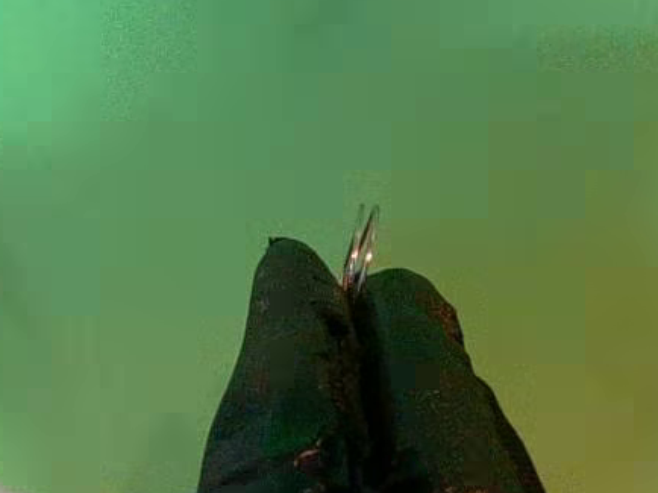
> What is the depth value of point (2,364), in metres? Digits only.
0.219
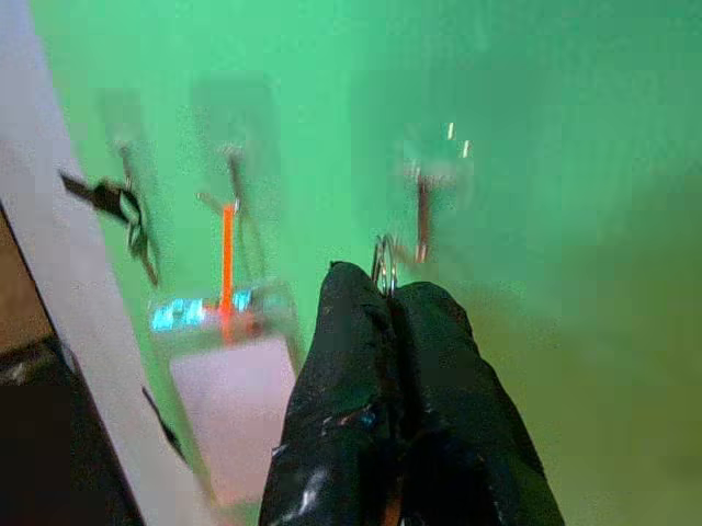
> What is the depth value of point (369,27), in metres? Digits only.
0.103
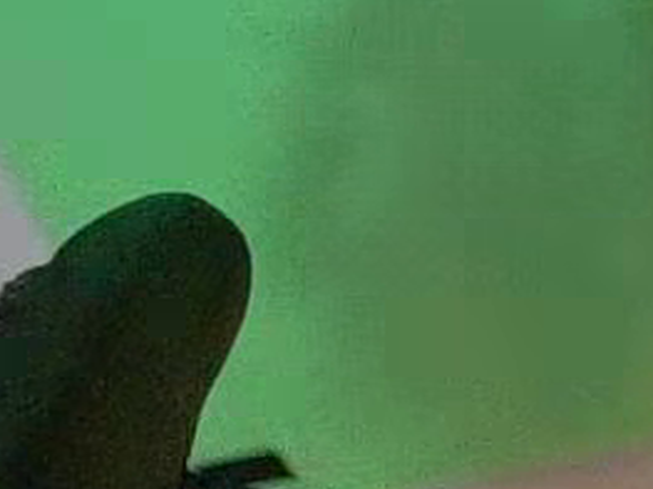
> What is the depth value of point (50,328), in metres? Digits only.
0.077
